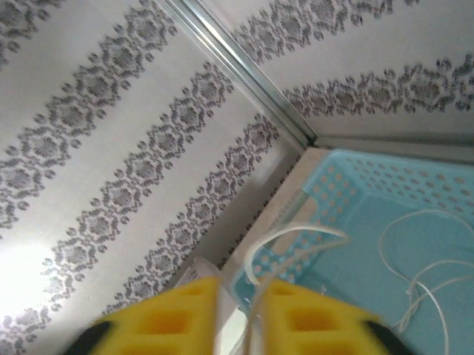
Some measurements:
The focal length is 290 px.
The along-axis distance from the fingertips to the teal basket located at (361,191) works out to 25.8cm.
The TCP must translate sideways to align with the teal basket, by 15.8cm right.
